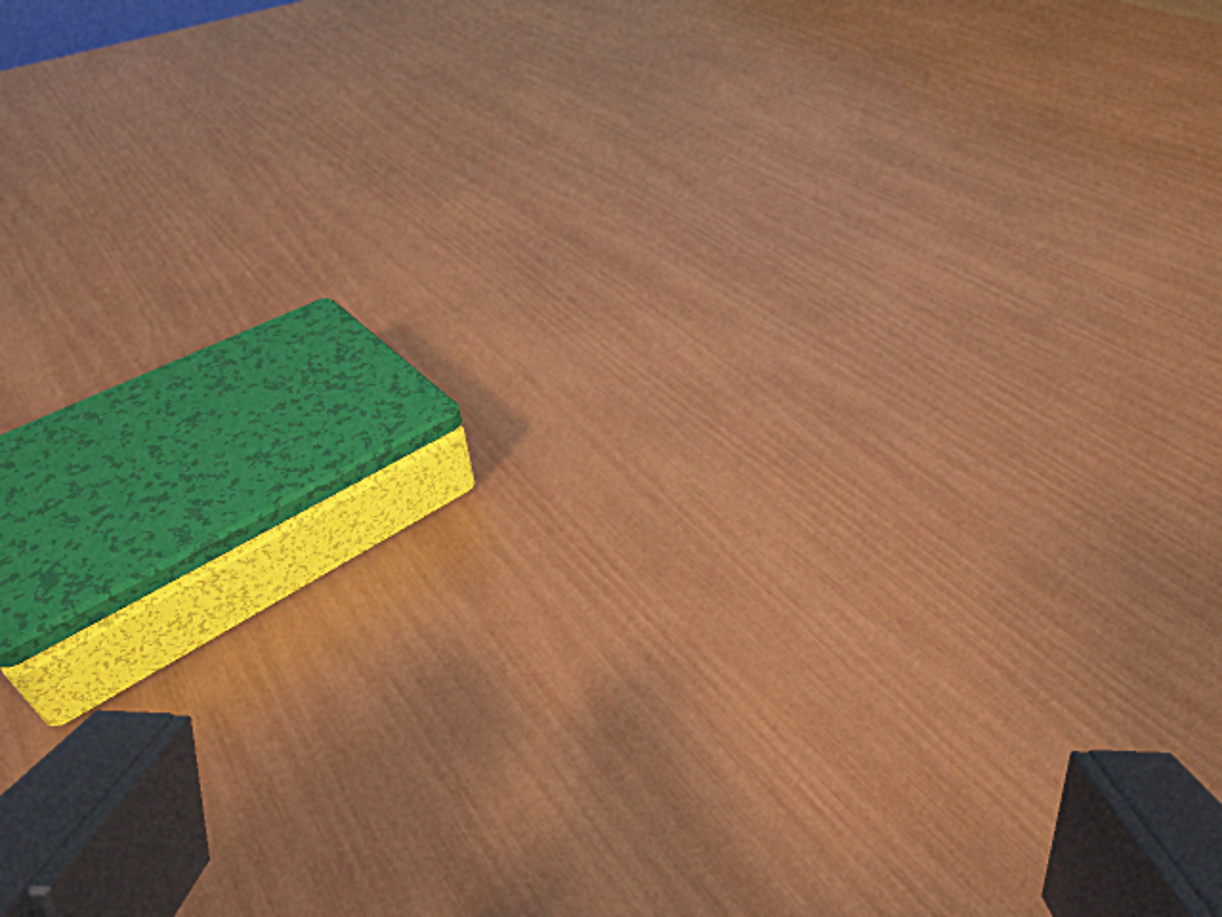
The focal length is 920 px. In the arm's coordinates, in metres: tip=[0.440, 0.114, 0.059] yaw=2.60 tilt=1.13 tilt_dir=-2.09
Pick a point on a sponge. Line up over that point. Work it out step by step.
Sponge: pixel (209, 497)
Going straight down, the gripper lands: below the picture
Gap right in the picture ≈ -0.092 m
Gap up in the picture ≈ 0.091 m
Picture right, in the arm's axes = (cos(yaw), sin(yaw)) = (cos(2.60), sin(2.60)) = (-0.857, 0.516)
Picture up, in the arm's axes = (-sin(yaw), cos(yaw)) = (-0.516, -0.857)
Move = gap right × picture right + gap up × picture up = -0.092 × (-0.857, 0.516) + 0.091 × (-0.516, -0.857) = (0.032, -0.125) m
Goal = tip + move = (0.440, 0.114) + (0.032, -0.125) = (0.472, -0.011) m
Length of the move = √(0.032² + (-0.125)²) = 0.129 m
Lined up to begin with (within 0.02 m)? 0.129 ≥ 0.02, so no
